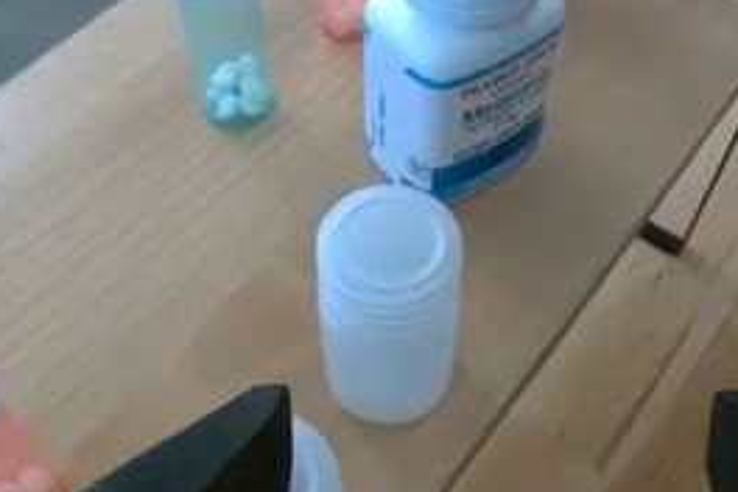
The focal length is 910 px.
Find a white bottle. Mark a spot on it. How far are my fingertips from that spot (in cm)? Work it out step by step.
Where the fingertips would meet: pixel (520, 434), depth ≈ 11.0 cm
White bottle: pixel (471, 6), depth ≈ 22.0 cm
Ahead = object depth − fingertip depth = 22.0 − 11.0 = 11.0 cm
Right of the fingertips ≈ -0.2 cm
Down from the fingertips ≈ -8.4 cm
Distance = √(ahead² + right² + down²) = √(11.0² + (-0.2)² + (-8.4)²) = 13.8 cm
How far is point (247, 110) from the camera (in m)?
0.29
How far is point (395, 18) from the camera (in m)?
0.23
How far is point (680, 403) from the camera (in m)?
0.41
